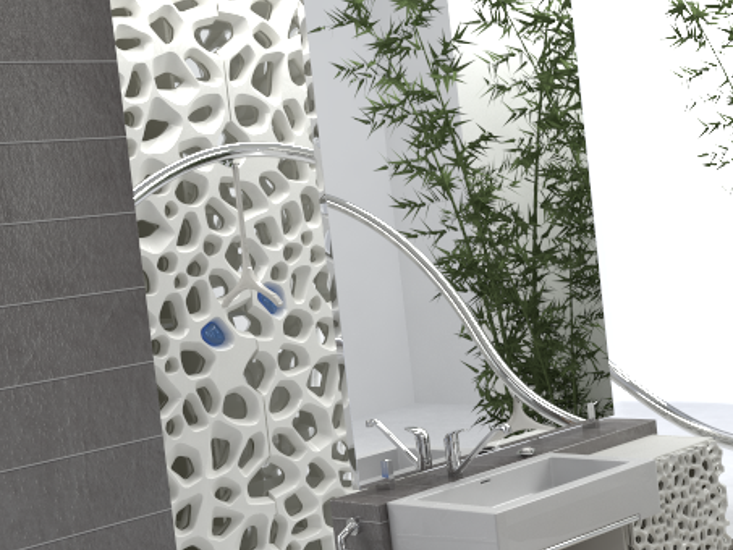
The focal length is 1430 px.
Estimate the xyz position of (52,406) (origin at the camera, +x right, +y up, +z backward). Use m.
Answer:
(-0.52, -0.22, -2.45)

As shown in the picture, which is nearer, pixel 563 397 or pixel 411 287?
pixel 411 287

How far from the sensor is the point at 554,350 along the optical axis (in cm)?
439

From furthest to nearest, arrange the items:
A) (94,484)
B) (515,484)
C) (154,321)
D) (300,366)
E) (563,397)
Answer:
1. (300,366)
2. (154,321)
3. (563,397)
4. (515,484)
5. (94,484)

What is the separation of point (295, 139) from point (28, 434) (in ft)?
14.2

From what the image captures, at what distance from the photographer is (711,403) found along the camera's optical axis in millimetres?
10910

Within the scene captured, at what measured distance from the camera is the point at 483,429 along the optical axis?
4.17m

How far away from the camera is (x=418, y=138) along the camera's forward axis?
4.05 metres

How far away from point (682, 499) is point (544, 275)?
79cm

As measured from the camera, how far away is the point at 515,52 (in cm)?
433

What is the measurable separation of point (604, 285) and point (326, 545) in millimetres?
5510

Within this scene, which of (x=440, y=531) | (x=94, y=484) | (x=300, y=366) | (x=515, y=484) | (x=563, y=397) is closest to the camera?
(x=94, y=484)

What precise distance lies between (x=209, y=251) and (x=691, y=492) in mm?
2856

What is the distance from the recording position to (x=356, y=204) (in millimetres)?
3882

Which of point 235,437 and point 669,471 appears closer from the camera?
point 669,471

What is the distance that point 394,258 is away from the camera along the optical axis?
3.96 meters

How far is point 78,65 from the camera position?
2.51 metres

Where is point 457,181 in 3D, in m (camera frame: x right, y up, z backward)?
(0.26, 0.27, -4.14)

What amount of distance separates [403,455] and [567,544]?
1.84ft

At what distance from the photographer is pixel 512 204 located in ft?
14.1

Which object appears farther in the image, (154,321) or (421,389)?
(154,321)

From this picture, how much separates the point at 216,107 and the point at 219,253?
0.65 metres

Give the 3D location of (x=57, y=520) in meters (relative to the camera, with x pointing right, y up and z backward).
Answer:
(-0.52, -0.41, -2.45)
